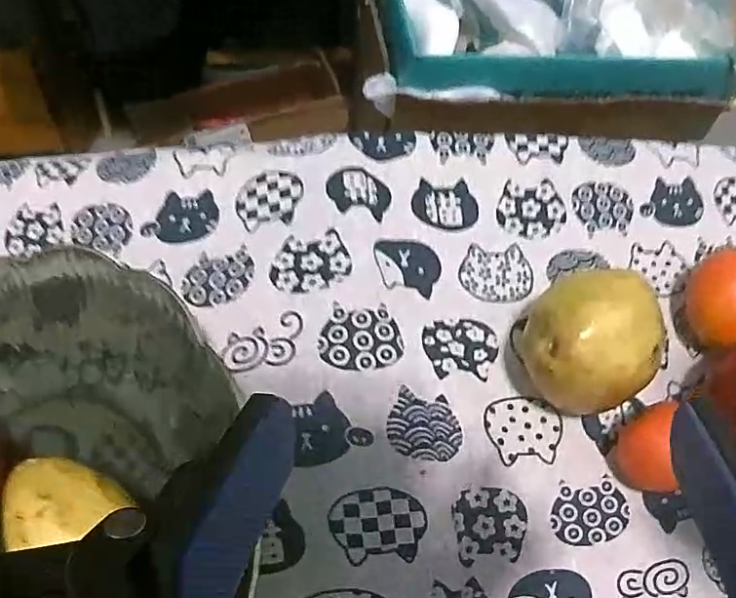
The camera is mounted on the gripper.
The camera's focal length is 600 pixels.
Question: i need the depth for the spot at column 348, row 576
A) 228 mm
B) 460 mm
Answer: A)

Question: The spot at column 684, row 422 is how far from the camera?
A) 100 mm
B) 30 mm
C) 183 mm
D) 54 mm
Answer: A)

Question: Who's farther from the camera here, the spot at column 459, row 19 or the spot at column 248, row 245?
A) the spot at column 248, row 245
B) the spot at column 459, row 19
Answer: B)

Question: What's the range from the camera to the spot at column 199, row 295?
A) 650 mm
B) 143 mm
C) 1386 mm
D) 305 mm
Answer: D)

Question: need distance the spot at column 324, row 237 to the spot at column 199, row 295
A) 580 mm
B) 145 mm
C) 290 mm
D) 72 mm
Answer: D)

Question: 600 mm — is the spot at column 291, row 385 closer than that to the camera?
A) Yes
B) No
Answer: A)

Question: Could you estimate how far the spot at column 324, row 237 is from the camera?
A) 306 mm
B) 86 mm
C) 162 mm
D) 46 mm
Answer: A)

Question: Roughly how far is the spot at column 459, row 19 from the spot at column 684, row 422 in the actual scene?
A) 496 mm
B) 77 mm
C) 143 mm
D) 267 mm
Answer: A)

